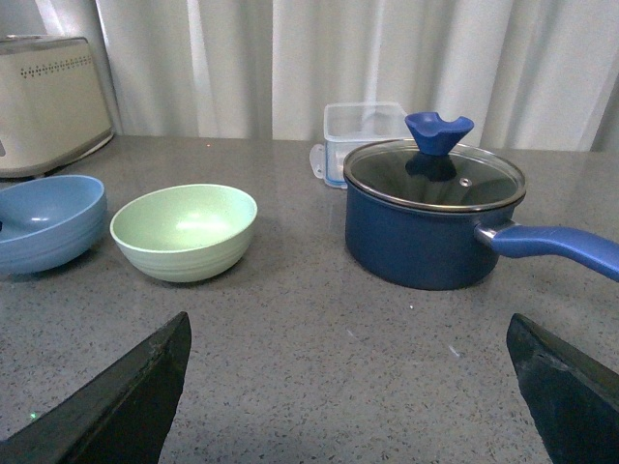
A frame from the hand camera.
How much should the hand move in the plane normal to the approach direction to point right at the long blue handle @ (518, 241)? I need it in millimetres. 143 mm right; 73 mm down.
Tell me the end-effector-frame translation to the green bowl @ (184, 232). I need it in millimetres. 145 mm left; 135 mm down; 286 mm forward.
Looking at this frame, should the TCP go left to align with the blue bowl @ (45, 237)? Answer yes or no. Yes.
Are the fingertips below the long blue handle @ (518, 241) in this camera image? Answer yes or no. Yes.
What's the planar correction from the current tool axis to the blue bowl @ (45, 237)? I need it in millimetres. 234 mm left; 94 mm down.
